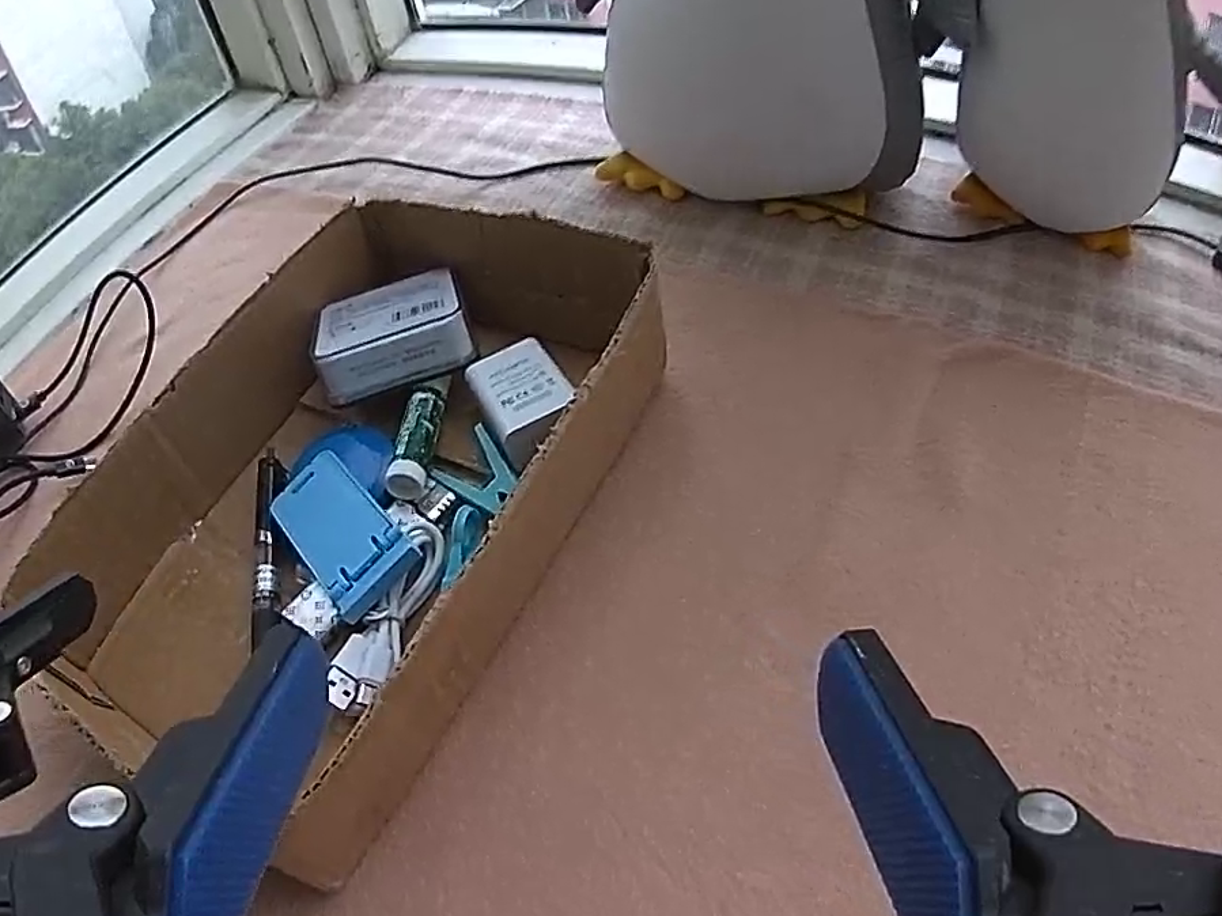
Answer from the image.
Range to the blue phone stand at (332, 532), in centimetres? Looks like 30.9 centimetres.
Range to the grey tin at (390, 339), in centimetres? Looks like 34.0 centimetres.
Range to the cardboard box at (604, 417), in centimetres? Looks like 30.7 centimetres.
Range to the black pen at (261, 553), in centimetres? Looks like 31.7 centimetres.
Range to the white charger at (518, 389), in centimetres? Looks like 33.3 centimetres.
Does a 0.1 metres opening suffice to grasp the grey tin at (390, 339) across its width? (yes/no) Yes
